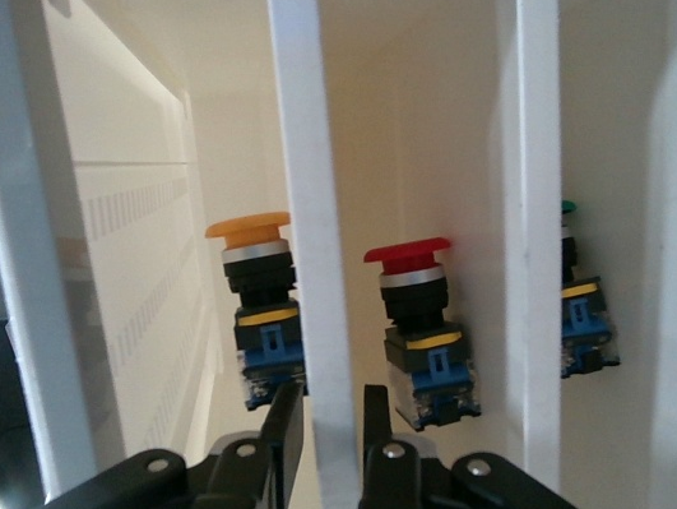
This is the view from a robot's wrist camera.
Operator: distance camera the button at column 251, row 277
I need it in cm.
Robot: That's 19.7 cm.
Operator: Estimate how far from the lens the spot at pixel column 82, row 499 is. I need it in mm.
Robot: Roughly 104 mm.
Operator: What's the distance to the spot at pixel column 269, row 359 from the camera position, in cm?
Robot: Roughly 18.7 cm from the viewpoint.
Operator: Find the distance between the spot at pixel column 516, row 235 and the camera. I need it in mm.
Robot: It's roughly 145 mm from the lens.
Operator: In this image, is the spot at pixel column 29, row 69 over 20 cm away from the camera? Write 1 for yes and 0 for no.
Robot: 0
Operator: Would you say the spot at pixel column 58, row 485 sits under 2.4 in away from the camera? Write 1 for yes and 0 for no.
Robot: 0
